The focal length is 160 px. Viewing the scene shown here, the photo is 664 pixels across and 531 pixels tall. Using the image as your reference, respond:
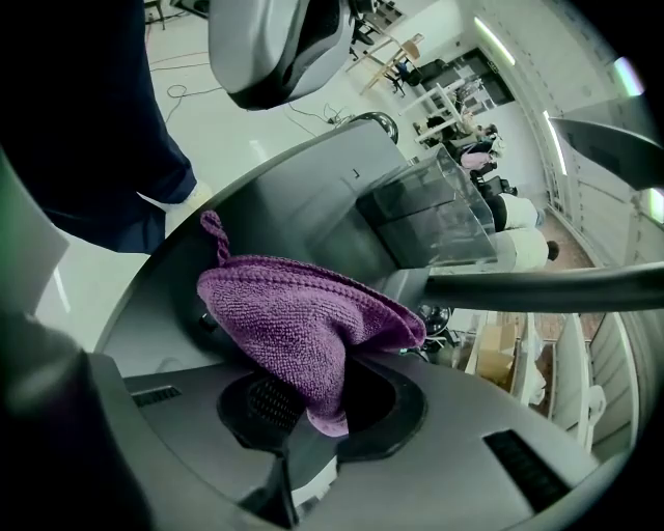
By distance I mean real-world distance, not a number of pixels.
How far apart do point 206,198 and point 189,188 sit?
0.091 m

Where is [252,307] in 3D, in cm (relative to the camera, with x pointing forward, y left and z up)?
(6.4, 3.3, -1.8)

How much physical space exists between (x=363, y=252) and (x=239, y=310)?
4.58 inches

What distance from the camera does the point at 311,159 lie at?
129mm

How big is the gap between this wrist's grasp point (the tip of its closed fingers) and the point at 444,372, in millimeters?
80

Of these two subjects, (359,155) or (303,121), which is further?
(303,121)

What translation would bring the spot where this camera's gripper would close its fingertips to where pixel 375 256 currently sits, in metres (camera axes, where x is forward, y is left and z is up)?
(0.047, -0.054, 0.062)

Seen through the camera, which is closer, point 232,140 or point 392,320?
point 392,320

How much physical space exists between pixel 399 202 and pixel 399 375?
0.135 metres

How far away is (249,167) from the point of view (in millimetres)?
664

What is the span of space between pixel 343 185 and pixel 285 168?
0.190 feet

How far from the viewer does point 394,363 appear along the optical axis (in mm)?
74

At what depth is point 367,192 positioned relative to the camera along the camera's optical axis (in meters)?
0.146

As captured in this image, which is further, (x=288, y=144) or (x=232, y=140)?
(x=288, y=144)

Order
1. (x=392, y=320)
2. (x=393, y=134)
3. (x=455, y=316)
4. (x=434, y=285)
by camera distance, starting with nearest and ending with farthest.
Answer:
(x=392, y=320) < (x=434, y=285) < (x=393, y=134) < (x=455, y=316)

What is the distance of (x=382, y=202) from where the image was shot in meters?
0.141

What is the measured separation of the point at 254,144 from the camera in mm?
676

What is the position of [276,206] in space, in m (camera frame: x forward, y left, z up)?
(0.109, 0.038, 0.044)

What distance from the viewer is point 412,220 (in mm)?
136

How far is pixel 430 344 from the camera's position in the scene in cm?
101.7

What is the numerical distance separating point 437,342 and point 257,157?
1679mm

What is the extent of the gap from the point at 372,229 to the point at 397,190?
4.6 centimetres

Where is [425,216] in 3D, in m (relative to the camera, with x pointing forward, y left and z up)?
(0.126, -0.089, 0.045)

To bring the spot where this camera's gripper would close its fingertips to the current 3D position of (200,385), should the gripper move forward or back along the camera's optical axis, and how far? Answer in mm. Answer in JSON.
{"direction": "back", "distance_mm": 63}

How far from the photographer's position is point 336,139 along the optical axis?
0.148 meters

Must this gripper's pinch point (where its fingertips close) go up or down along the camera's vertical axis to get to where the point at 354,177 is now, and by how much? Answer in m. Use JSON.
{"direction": "up", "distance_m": 0.146}

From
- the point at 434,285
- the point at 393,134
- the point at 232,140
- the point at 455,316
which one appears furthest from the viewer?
the point at 455,316
